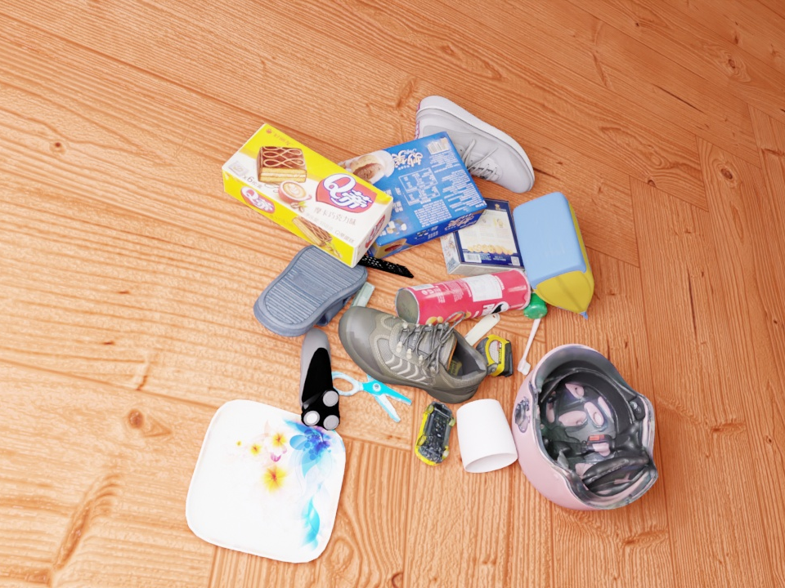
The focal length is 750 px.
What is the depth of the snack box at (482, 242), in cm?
132.5
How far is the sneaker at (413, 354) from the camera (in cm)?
107.5
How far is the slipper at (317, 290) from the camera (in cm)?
105.7
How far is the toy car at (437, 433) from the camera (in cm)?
110.7
